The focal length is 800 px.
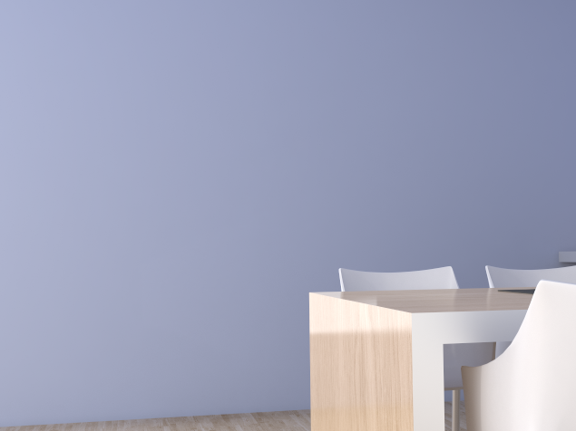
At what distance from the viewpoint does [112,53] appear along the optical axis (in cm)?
426

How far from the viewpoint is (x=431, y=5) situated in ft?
15.1

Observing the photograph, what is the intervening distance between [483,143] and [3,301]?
9.02 ft

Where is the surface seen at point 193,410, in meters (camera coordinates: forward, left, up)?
(4.24, 0.50, -1.03)

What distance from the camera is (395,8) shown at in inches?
180

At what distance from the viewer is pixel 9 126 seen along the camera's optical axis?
414 cm

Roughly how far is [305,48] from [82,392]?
2.19 m

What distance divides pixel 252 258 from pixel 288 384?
2.33 feet

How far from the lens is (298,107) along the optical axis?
443cm

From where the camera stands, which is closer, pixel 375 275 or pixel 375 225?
pixel 375 275

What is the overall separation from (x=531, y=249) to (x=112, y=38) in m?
2.62

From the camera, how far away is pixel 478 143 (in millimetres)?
4625

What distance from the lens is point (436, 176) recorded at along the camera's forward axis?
4564 mm

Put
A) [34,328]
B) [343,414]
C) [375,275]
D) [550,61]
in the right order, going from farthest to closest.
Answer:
[550,61]
[34,328]
[375,275]
[343,414]

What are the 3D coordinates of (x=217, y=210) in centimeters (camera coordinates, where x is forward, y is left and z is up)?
(432, 38, 3)

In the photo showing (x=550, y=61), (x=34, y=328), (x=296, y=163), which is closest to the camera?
(x=34, y=328)

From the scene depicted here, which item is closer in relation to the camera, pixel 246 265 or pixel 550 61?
pixel 246 265

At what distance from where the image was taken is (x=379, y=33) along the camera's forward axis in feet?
14.9

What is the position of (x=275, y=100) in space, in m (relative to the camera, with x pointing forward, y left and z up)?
(4.41, 0.07, 0.63)

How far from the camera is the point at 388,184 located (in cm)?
451

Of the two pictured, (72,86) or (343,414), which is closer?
(343,414)

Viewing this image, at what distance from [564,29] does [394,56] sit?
3.58ft

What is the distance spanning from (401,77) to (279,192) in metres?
0.97
